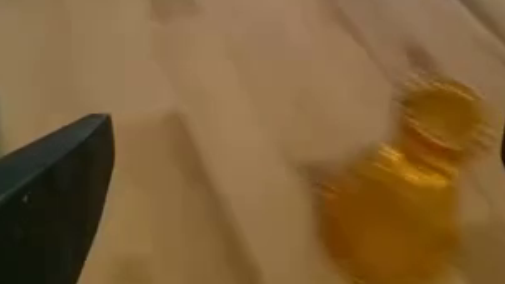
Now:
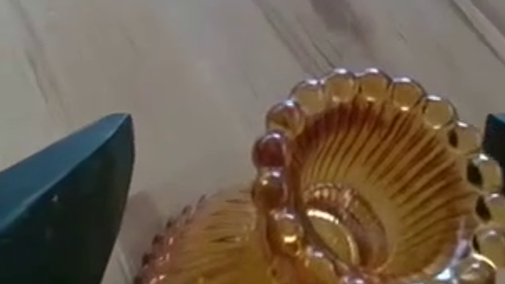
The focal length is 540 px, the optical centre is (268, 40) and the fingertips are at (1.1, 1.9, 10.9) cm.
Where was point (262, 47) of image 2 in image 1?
[374, 80]
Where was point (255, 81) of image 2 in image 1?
[370, 99]
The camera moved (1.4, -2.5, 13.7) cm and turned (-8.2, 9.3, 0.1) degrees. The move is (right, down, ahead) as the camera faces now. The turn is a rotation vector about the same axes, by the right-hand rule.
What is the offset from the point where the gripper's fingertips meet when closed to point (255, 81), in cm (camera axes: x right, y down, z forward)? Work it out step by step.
Same point in image 1: (370, 99)
Lens distortion: small
Corrected for the turn = (370, 99) rotated by (8.2, -9.3, -0.1) degrees = (281, 21)
Shift in y = 21 - 81 = -60 px
Pixels from centre = 21 - 40 = -19 px
Depth = (focal length · move down - pixels from centre · move ahead) / shift = (540 · (-2.5) - (-19) · 13.7) / (-60) = (-1350 - (-260.3)) / (-60) = -1089.7 / (-60) = 18.2 cm
Right of the camera = (x - centre x) · depth / focal length = (255 - 268) · 18.2 / 540 = -0.4 cm
Down from the camera = (y - centre y) · depth / focal length = (81 - 40) · 18.2 / 540 = 1.4 cm
From the fingertips = (right, down, depth) - fingertips = (-0.4, 1.4, 18.2) - (1.1, 1.9, 10.9) = (-1.5, -0.5, 7.3) cm
Would closing now pinch that exact spot? no
